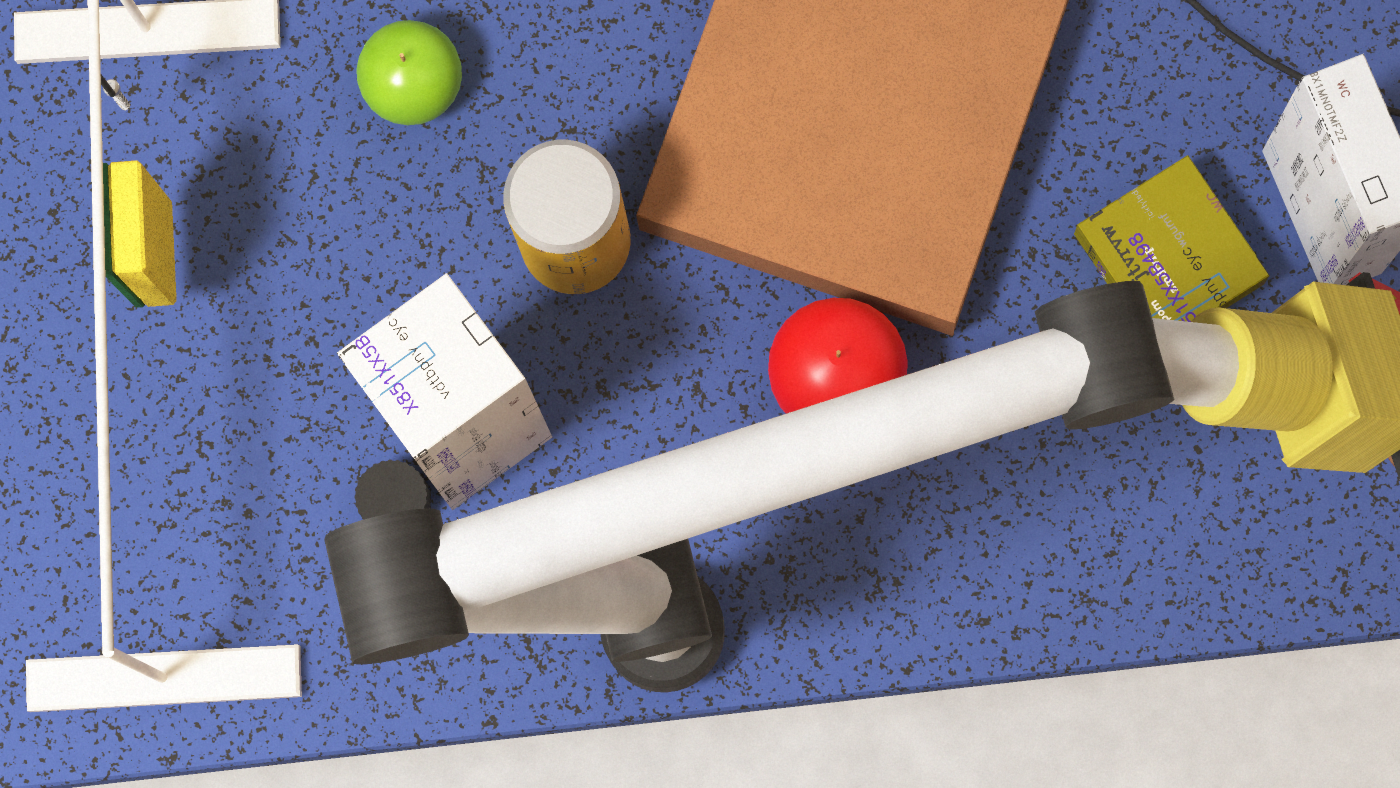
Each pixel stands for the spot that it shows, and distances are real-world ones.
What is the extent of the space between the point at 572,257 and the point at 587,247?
0.051 feet

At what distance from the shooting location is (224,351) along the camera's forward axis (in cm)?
203.1

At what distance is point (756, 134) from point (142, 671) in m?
0.472

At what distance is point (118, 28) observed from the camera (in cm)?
205.6

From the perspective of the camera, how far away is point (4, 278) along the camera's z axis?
2043 millimetres

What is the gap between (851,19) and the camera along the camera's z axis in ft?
6.605

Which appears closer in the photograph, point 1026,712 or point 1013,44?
point 1013,44

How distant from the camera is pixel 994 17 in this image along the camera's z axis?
2011 millimetres

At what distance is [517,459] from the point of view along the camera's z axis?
2004mm

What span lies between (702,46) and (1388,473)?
47.5 cm

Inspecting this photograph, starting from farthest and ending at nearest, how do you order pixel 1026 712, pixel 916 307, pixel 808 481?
1. pixel 1026 712
2. pixel 916 307
3. pixel 808 481

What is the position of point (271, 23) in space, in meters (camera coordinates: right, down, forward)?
(-0.258, -0.223, 2.053)

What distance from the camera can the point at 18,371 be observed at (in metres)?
2.033

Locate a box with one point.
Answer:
[448,391]

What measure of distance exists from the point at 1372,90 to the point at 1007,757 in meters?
0.949

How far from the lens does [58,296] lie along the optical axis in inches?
80.34

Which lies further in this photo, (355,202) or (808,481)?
(355,202)

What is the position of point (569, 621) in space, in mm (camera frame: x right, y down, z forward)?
(-65, 113, 1686)
